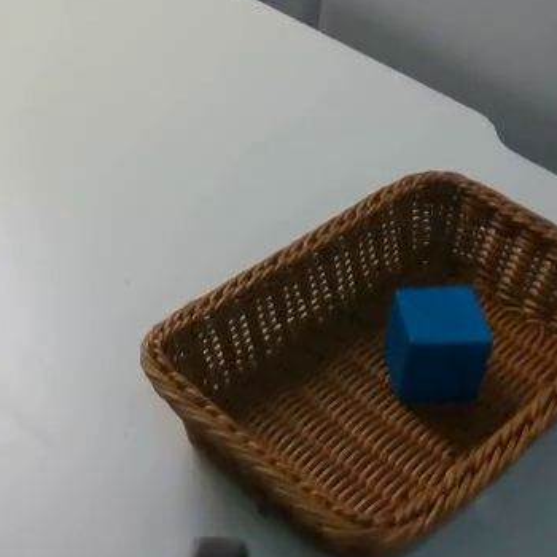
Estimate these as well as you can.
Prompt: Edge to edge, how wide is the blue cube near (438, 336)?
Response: 6.5 cm

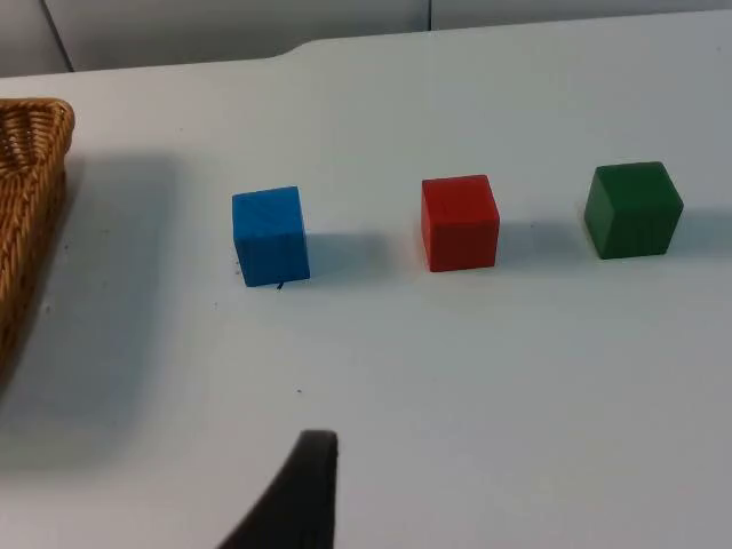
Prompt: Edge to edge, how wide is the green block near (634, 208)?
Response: 6.8 cm

